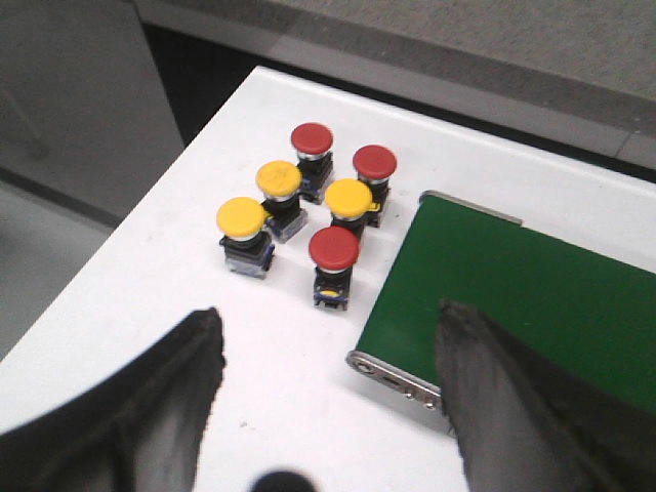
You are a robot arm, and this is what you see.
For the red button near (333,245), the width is 37 mm.
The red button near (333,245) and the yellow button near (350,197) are 48 mm apart.
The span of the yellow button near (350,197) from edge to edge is 37 mm.
